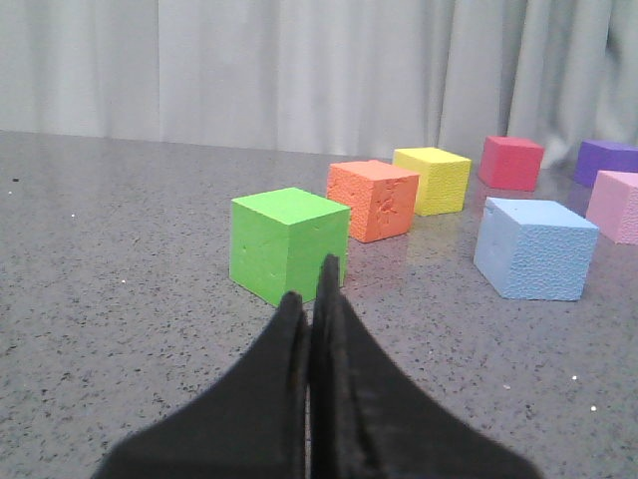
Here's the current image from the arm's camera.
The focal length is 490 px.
In this photo, of the spot at 469,405 and the spot at 572,343, the more distant one is the spot at 572,343.
Measured from the camera, the spot at 565,59 is 76.3 cm away.
The spot at 496,430 appears at a camera distance of 23.7 cm.
Between the spot at 39,336 and the spot at 237,307, the greater distance from the camera belongs to the spot at 237,307.
The photo places the spot at 246,147 at a depth of 78.6 cm.
The distance of the spot at 237,307 from the spot at 496,430 is about 16.9 cm.
